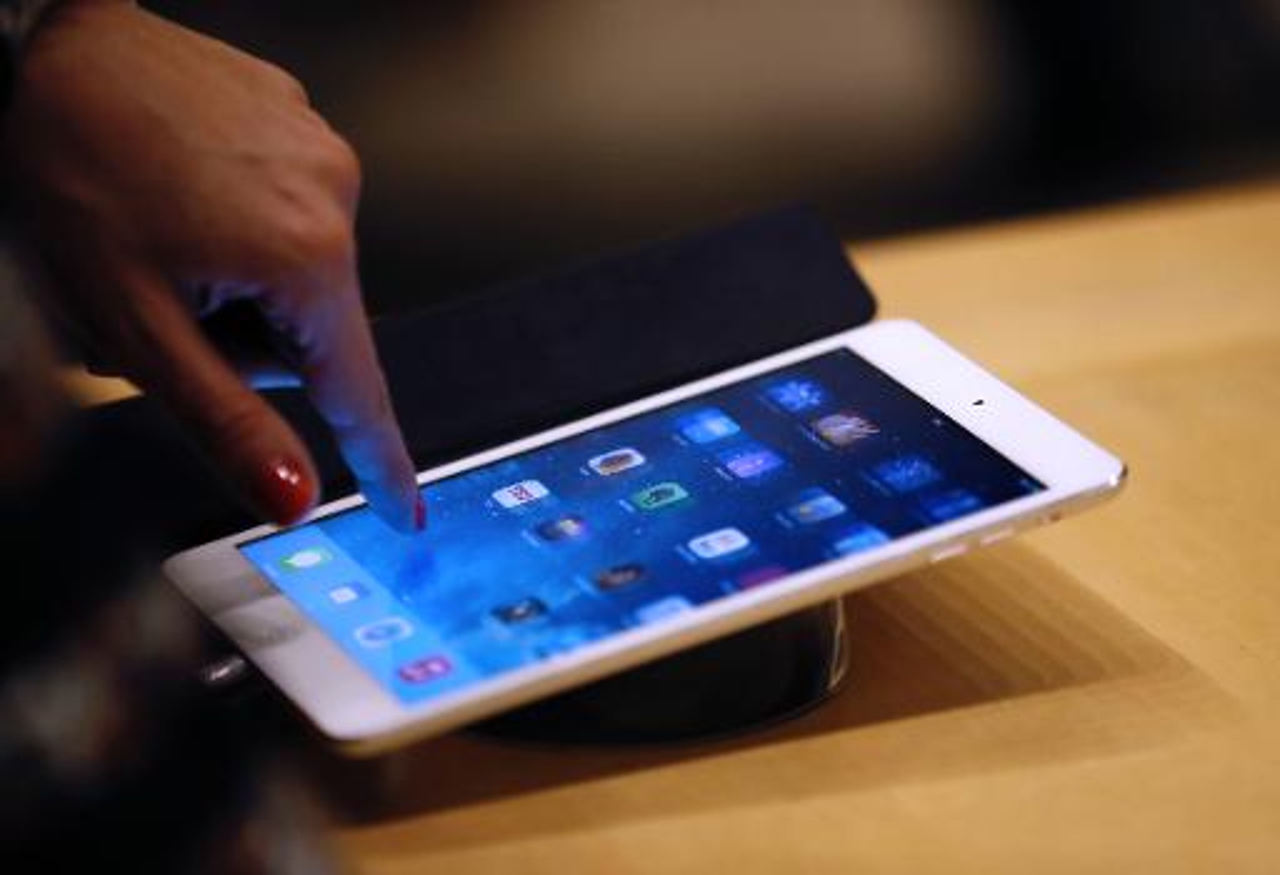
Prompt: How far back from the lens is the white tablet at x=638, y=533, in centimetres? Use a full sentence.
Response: Along the camera's viewing axis, the white tablet at x=638, y=533 is 65.3 centimetres out.

